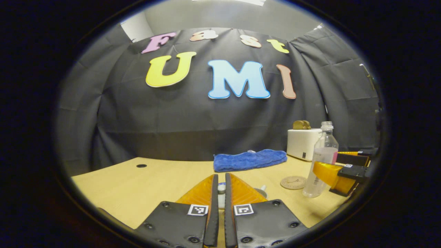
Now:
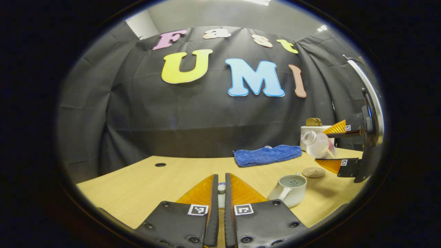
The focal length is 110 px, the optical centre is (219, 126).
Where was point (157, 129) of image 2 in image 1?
[141, 131]
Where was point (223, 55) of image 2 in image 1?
[207, 57]
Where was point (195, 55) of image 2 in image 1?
[178, 58]
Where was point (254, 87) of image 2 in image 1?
[236, 89]
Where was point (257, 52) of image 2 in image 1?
[243, 52]
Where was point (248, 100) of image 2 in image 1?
[230, 103]
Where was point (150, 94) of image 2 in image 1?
[135, 97]
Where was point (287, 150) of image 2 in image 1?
[270, 155]
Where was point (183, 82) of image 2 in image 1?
[165, 85]
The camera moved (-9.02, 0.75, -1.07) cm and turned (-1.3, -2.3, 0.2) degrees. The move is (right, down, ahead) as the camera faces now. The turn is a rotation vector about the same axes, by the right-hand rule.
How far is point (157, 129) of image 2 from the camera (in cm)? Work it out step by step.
In image 1: (141, 131)
Lens distortion: too large to triangulate
Depth ≈ 57.5 cm
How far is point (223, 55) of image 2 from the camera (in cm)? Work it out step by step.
In image 1: (207, 57)
Lens distortion: too large to triangulate
Depth ≈ 63.4 cm
